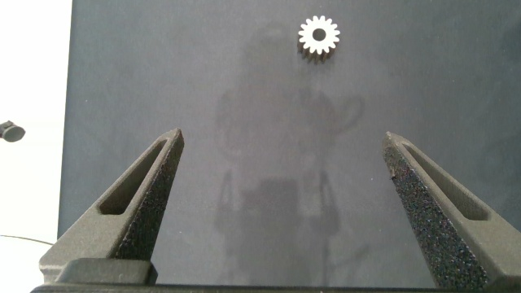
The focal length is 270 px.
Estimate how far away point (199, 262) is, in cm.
28.4
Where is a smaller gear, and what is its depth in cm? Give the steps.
Pixel: (319, 40)
Endpoints: (307, 57), (326, 20)
Apparent size = sqrt((326 - 307)^2 + (57 - 20)^2) = 42 px
Real size ≈ 4.2 cm
Depth = focal length * real size / apparent size = 270 * 4.2 / 42 = 27.0 cm
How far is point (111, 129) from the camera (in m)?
0.304
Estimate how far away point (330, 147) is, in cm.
28.8
